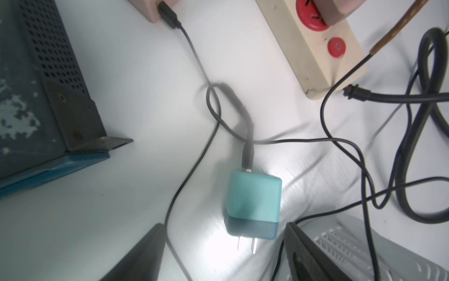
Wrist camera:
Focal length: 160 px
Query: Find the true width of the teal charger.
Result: roughly 4.3 cm
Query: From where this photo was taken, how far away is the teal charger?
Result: roughly 12.3 cm
